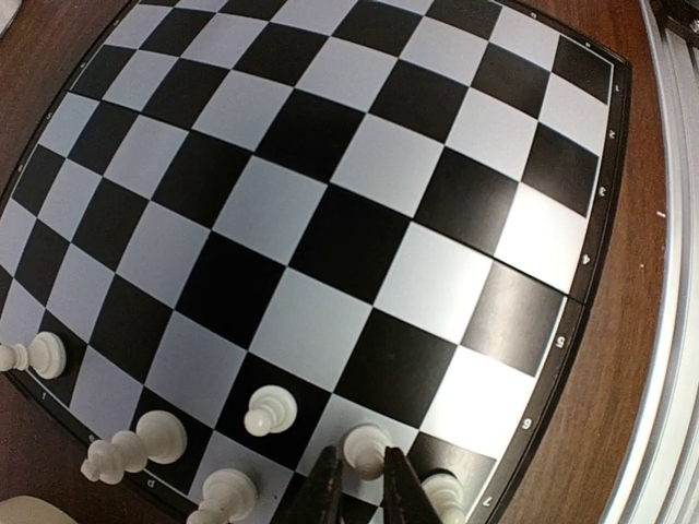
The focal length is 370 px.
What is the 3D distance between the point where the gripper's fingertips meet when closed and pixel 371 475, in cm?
0.9

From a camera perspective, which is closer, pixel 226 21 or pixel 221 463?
pixel 221 463

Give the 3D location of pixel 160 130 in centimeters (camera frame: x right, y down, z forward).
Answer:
(-8.3, -5.9, 13.0)

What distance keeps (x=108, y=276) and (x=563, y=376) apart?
176 millimetres

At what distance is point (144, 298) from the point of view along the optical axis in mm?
120

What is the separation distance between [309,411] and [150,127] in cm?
13.1

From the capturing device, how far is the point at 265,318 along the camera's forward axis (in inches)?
4.69

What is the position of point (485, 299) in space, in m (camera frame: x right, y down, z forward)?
(0.043, 0.009, 0.120)

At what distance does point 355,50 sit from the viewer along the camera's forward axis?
135 millimetres

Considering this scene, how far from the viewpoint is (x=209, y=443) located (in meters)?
0.113

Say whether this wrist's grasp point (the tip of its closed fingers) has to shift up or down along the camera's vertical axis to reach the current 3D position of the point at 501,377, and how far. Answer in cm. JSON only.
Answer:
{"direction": "up", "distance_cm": 1.7}

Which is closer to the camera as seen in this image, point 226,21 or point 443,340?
point 443,340

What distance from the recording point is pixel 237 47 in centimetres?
13.6

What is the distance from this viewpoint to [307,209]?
12.4cm

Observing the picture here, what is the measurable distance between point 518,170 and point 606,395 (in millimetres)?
103

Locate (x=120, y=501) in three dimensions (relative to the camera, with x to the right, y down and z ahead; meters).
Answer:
(-0.111, 0.106, 0.123)

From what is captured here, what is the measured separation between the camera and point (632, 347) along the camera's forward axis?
0.132m

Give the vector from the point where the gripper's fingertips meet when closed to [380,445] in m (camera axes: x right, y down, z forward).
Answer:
(0.006, 0.002, 0.015)

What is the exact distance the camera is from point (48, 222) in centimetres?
12.6

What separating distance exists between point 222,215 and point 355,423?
85 millimetres

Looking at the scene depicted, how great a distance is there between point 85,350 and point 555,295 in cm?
18.2

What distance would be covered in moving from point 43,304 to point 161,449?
88 mm

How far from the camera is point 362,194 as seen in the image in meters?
0.125

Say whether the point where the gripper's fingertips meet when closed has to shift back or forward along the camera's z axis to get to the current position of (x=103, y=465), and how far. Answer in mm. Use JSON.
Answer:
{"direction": "back", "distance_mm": 21}
